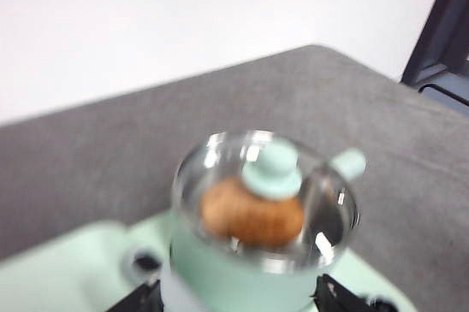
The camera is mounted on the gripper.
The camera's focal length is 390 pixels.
Where does the lid seen at 274,171 sit laterally compared with the fingertips?
(1) right by 2.6 cm
(2) left by 2.6 cm
Answer: 1
How far do I shift left or right to line up with the orange-brown potato seen at 249,214? Report lengths in centimeters.
Answer: right by 0.7 cm
From the fingertips, how far forward (along the gripper axis) is the pot seen at 242,285?
(1) 14.8 cm
(2) 27.6 cm
(3) 7.9 cm
(4) 4.2 cm
Answer: 1
Guess how far the orange-brown potato seen at 249,214 is from the lens.
(1) 17.5 cm
(2) 32.4 cm
Answer: 2
